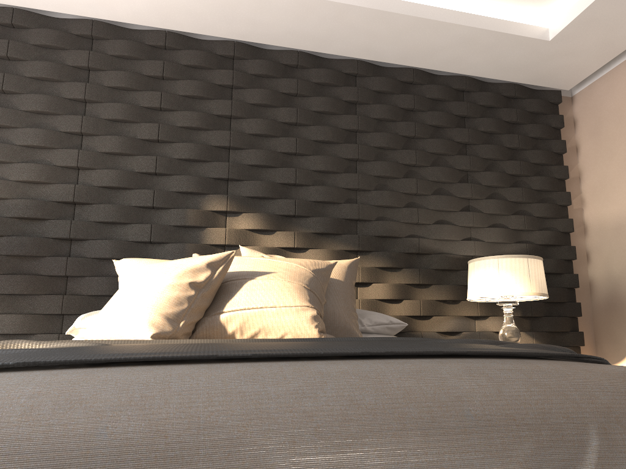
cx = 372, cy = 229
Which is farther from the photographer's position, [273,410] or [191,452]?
[273,410]

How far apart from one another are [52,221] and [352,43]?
79.7 inches

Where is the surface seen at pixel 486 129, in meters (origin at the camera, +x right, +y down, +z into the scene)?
(0.81, -0.71, 3.80)

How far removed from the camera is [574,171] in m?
4.06

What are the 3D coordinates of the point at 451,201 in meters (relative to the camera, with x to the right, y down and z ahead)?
(0.53, -0.18, 3.59)

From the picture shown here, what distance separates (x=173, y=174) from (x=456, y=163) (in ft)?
5.97

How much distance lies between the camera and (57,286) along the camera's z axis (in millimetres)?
2821

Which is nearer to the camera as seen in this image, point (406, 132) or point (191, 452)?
point (191, 452)

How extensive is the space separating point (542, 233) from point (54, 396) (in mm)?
3340

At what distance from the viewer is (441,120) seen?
12.1ft

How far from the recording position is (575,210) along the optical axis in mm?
3992

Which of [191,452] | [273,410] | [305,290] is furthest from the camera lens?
[305,290]

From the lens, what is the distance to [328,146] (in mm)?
3443

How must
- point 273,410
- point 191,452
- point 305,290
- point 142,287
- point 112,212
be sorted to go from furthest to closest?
point 112,212, point 305,290, point 142,287, point 273,410, point 191,452

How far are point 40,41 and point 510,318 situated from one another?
3.08 m

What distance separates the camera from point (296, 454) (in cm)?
92

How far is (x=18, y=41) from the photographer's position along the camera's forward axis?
2979mm

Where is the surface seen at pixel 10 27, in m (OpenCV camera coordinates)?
(-2.03, -1.13, 3.02)

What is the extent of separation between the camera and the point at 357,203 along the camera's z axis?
3433 mm

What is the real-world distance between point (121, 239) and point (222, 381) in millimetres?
2235

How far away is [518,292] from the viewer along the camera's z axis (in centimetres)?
292

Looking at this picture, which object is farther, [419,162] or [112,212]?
[419,162]

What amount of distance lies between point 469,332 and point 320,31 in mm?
2099
